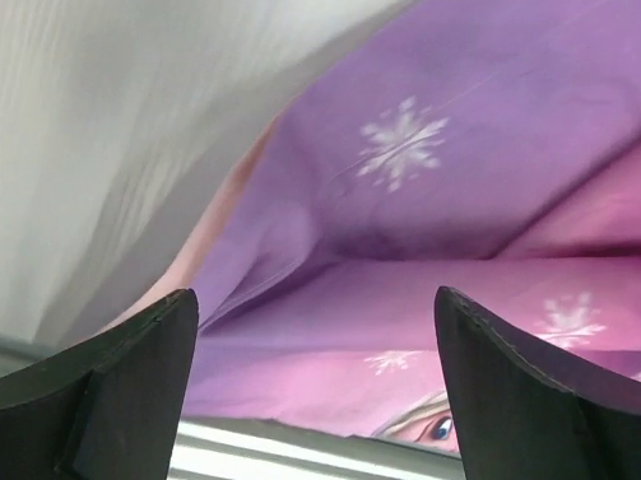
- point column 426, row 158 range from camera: 0.232 metres
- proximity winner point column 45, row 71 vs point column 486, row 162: point column 45, row 71
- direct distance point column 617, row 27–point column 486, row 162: 0.080 metres
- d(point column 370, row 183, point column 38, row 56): 0.147 metres
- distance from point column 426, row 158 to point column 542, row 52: 0.067 metres
